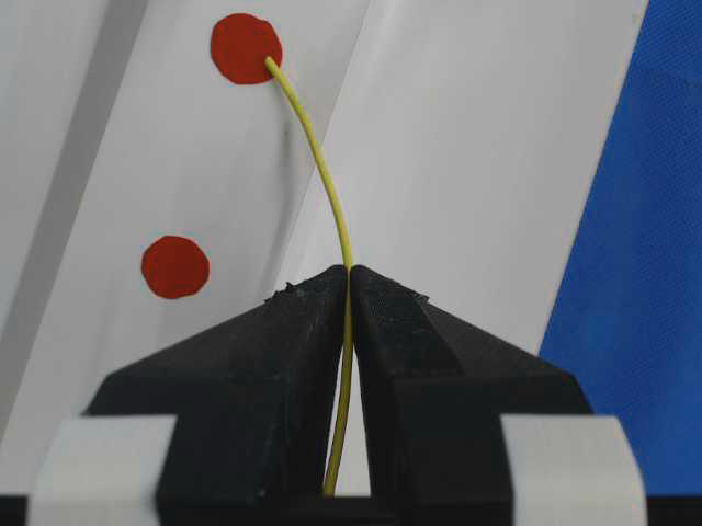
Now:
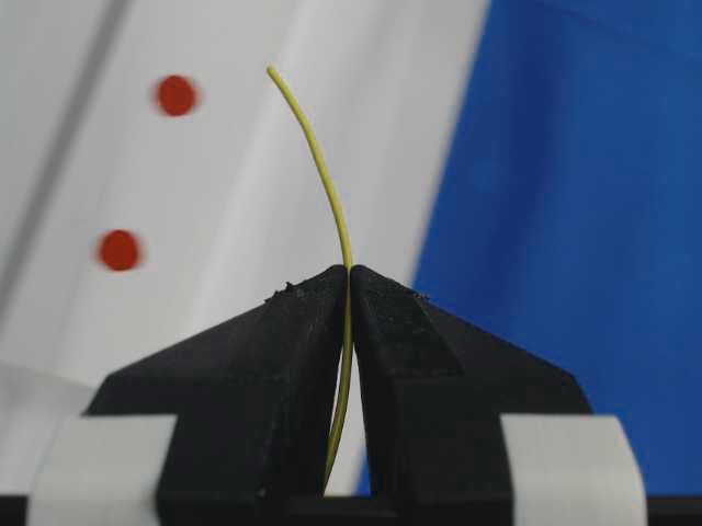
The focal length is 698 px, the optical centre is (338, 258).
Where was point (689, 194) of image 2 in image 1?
out of view
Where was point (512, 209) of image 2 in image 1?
[634, 376]
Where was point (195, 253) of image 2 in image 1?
hidden
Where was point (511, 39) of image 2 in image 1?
[660, 138]
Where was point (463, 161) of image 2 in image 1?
[575, 311]
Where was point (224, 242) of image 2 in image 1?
hidden
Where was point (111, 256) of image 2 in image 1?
hidden
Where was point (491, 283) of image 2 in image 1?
hidden
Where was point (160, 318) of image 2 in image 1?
out of view
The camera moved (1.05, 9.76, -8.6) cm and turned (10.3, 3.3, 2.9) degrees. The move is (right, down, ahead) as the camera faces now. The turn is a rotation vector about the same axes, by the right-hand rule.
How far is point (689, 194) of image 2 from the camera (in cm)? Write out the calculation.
In image 1: out of view, so can't triangulate
Depth ≈ 32.5 cm
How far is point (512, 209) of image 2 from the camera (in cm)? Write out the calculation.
In image 1: (634, 376)
Lens distortion: small
Without the rotation = (634, 376) rotated by (-10.3, -3.3, -2.9) degrees = (609, 491)
Shift in y = 491 − 209 = 282 px
Pixels from centre = 491 − 258 = 233 px
Depth = (focal length × move down − pixels from centre × move ahead) / shift = (698 × 9.76 − 233 × (-8.6)) / 282 = (6812.48 − (-2003.8)) / 282 = 8816.28 / 282 = 31.3 cm
